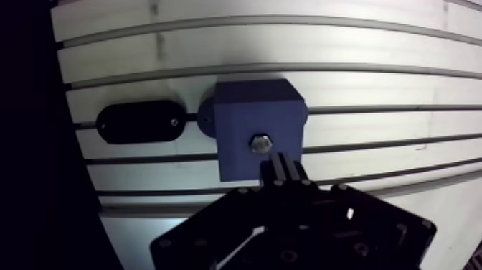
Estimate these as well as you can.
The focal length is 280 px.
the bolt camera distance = 0.23 metres.
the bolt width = 0.02 metres.
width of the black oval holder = 0.04 metres.
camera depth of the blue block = 0.23 metres.
